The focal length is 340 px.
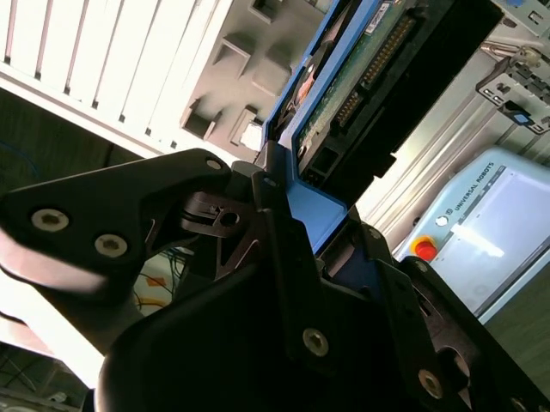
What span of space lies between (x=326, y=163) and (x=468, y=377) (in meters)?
0.080

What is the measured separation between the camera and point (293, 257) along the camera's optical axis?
8.6cm

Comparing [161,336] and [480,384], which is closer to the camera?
[161,336]

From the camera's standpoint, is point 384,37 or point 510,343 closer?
point 384,37

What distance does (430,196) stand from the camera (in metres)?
0.516

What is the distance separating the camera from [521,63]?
0.306 metres

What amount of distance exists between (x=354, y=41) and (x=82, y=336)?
0.140m

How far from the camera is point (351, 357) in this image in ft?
0.246

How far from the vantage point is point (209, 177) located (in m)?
0.103

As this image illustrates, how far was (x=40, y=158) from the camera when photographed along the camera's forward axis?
1423 millimetres

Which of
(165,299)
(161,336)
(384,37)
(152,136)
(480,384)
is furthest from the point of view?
(165,299)

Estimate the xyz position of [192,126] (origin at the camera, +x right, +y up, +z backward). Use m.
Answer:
(-0.107, 0.102, -0.446)

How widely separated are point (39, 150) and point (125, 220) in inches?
64.82

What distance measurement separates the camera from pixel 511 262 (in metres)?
0.535

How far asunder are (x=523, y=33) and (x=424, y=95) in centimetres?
24.0

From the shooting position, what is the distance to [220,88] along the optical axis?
443mm

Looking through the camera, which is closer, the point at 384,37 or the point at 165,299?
the point at 384,37

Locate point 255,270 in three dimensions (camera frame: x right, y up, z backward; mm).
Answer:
(-5, -17, -85)

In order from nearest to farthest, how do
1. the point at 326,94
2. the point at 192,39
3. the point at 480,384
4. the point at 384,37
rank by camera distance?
the point at 480,384 < the point at 384,37 < the point at 326,94 < the point at 192,39

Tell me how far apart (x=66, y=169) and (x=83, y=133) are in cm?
20.6

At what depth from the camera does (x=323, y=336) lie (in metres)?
0.069

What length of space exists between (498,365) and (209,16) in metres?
0.441

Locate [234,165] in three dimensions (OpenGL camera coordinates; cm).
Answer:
(-1.5, 1.4, -12.7)
